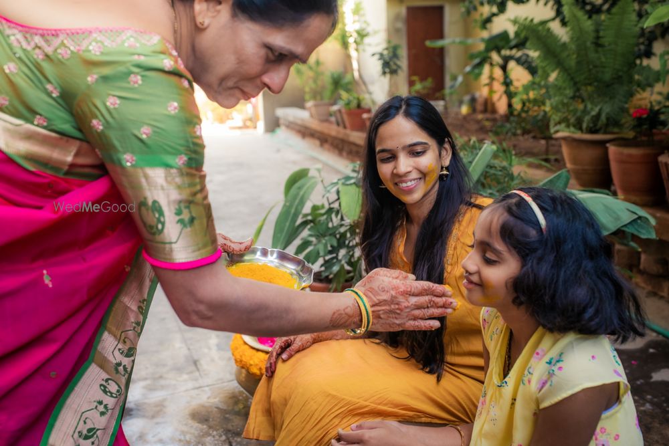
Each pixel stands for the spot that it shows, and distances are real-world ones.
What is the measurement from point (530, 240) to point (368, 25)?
847cm

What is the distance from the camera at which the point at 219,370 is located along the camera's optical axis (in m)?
3.11

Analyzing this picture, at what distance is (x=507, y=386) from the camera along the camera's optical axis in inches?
61.6

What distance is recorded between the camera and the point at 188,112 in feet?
3.34

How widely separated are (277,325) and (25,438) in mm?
472

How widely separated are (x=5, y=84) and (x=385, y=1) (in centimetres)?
865

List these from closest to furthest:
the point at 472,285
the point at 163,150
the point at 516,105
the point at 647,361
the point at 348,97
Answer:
the point at 163,150 → the point at 472,285 → the point at 647,361 → the point at 516,105 → the point at 348,97

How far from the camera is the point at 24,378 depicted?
1.10 m

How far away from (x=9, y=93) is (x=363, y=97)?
7.87m

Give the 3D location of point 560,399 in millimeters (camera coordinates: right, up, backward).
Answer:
(479, -374, -1408)

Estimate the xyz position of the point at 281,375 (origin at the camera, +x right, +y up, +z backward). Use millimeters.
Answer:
(-172, -493, -2148)

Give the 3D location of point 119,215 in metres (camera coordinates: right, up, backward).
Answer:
(-0.36, 0.01, -1.12)

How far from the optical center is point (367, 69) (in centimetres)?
1016

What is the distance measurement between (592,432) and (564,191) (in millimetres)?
587

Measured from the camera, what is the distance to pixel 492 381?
1652 millimetres

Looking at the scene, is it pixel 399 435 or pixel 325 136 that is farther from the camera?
pixel 325 136

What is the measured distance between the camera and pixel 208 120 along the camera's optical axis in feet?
47.3

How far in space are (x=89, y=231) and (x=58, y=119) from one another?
20cm

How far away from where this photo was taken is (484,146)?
9.47ft

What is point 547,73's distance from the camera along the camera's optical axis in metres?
4.67

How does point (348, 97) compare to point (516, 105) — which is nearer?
point (516, 105)

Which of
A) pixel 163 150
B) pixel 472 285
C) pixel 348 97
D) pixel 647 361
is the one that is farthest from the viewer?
pixel 348 97

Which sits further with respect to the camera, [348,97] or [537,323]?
[348,97]
